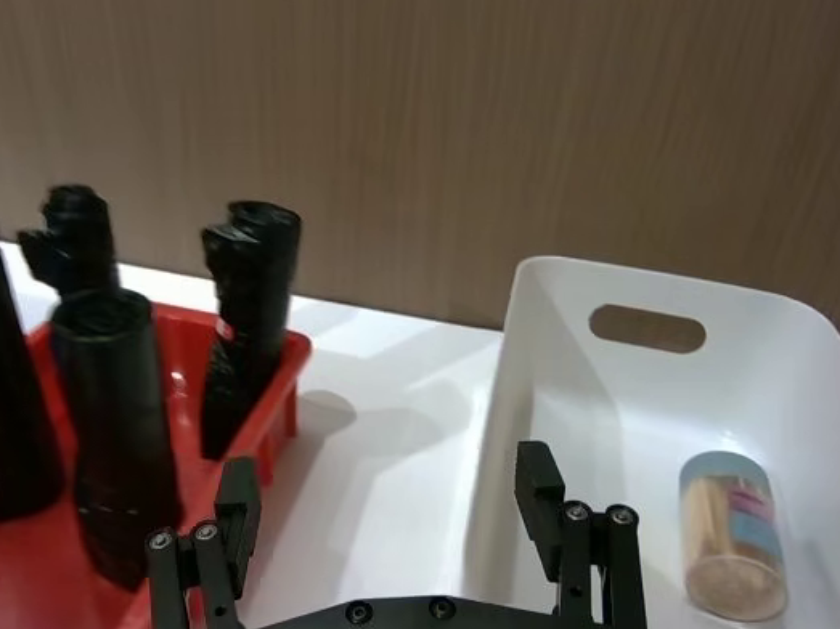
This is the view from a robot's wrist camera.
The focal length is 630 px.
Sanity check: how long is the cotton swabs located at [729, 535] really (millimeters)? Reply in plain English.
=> The real-world length of the cotton swabs located at [729, 535] comes to approximately 87 millimeters.
